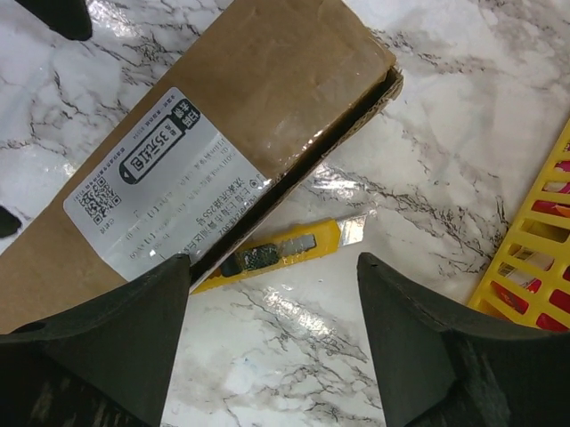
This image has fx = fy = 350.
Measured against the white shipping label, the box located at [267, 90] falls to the right in the image.
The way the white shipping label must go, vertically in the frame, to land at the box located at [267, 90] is up.
